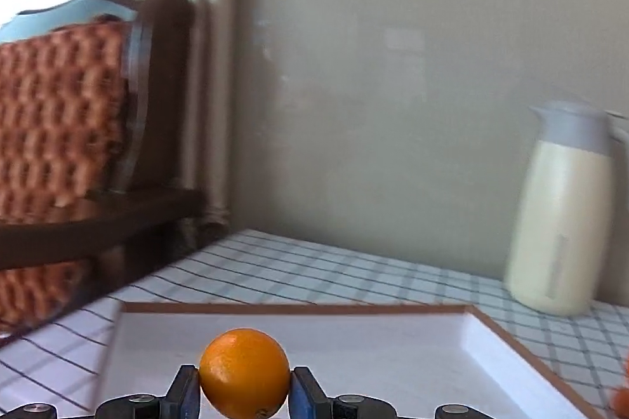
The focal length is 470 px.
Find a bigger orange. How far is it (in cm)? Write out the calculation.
Pixel: (244, 368)
Endpoints: (215, 338), (276, 411)
Size in the image = √((276 − 215)² + (411 − 338)²) = 95 px
Actual size ≈ 3.0 cm
Depth = focal length × actual size / size in the image = 470 × 3.0 / 95 = 14.8 cm
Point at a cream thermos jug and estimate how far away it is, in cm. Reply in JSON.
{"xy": [564, 216], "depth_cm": 48.7}
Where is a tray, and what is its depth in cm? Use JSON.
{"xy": [412, 357], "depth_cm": 41.0}
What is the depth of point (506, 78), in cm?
59.4
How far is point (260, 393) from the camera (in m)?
0.14
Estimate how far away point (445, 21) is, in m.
0.61
